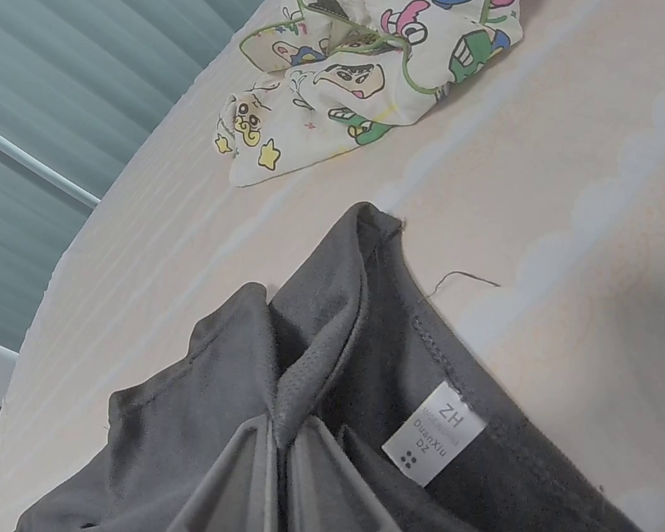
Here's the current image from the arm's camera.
1. I want to know how far the surface at column 158, row 121 is from the camera. Give it in inches.
48.9 inches
2. Of the two, the surface at column 4, row 360 and the surface at column 160, row 115, which is closest to the camera?
the surface at column 160, row 115
3. In terms of distance from the camera, does the surface at column 497, row 223 exceed the surface at column 299, row 121? (yes/no)
no
4. is the surface at column 528, row 15 further away than 3 inches from cam
(yes/no)
yes
5. How far is the surface at column 299, row 121 located from the surface at column 528, row 15? Give it in inches.
6.5 inches
6. How far is the surface at column 158, row 121 located from the surface at column 4, row 360? Give it in inches.
81.8 inches
